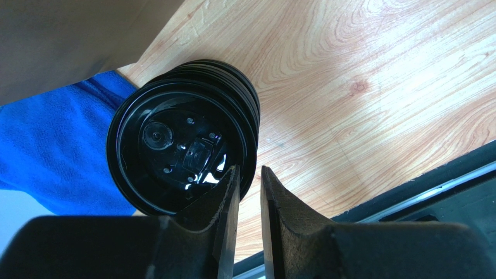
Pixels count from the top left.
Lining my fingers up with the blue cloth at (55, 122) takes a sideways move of 7.0 inches left.
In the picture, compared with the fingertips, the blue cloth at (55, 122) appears higher.
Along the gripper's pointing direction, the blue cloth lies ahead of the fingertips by 3.0 inches.
